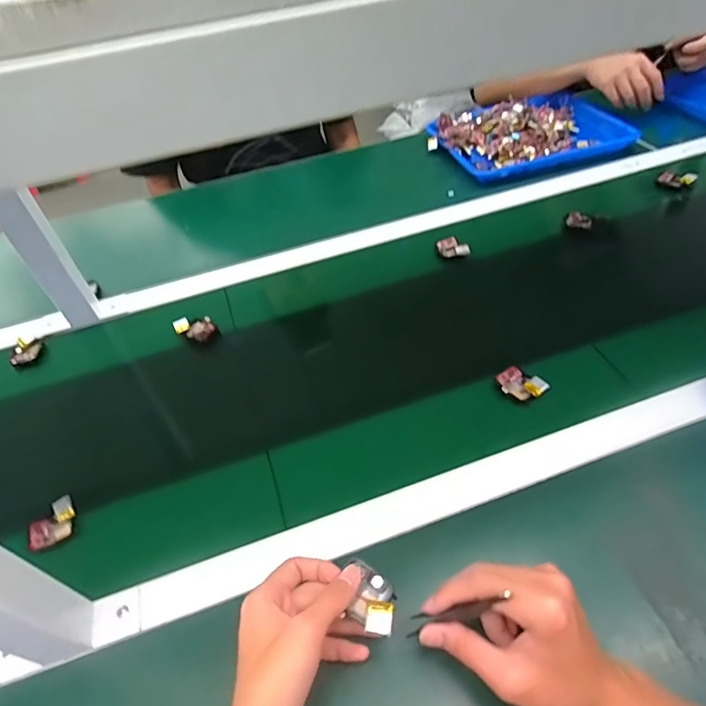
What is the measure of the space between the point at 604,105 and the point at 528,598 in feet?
3.192

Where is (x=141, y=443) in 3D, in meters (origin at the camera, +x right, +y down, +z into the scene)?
(-0.372, 0.160, 0.847)

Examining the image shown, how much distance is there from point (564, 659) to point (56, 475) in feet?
2.574

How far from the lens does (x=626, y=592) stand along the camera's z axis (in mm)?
404

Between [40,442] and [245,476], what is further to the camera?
[40,442]

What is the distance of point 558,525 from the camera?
47.2cm

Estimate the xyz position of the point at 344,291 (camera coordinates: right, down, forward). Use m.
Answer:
(-0.022, -0.156, 1.226)

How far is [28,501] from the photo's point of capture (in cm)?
76.3

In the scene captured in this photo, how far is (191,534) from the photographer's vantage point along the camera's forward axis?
0.594 metres

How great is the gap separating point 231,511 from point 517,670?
41.1 centimetres

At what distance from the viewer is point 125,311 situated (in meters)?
0.701

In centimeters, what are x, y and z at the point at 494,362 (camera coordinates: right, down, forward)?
(37.3, 2.6, 127.0)

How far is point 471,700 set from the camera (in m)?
0.358

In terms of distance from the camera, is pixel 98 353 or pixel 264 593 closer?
pixel 264 593

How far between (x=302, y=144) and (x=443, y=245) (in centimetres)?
62.1

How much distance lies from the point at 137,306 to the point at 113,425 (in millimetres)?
251

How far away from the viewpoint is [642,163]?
84.1cm

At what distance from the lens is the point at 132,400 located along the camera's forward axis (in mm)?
838

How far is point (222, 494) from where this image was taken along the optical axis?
0.629 m

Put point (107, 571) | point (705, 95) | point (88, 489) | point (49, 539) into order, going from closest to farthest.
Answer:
point (49, 539), point (107, 571), point (88, 489), point (705, 95)

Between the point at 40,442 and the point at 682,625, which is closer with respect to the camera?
the point at 682,625

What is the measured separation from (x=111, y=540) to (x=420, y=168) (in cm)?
81.3

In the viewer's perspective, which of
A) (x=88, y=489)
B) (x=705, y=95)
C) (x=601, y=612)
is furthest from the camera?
(x=705, y=95)
